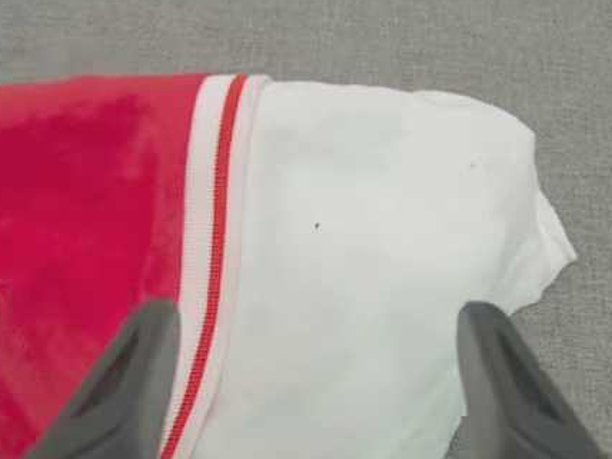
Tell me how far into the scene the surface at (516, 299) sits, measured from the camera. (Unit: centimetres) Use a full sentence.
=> The z-distance from the camera to the surface at (516, 299) is 20.2 centimetres.
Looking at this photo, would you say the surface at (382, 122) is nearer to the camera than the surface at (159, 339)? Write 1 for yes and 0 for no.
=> 0
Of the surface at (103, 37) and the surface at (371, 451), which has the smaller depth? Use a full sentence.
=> Measured from the camera, the closer of the surface at (103, 37) and the surface at (371, 451) is the surface at (371, 451).
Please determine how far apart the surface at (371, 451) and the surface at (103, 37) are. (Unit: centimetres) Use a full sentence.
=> Going straight from the surface at (371, 451) to the surface at (103, 37) covers 19.0 centimetres.
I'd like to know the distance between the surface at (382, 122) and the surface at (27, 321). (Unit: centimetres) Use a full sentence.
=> A straight line from the surface at (382, 122) to the surface at (27, 321) would be 10.2 centimetres long.
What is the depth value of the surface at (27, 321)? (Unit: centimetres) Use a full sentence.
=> The depth at the surface at (27, 321) is 17.3 centimetres.
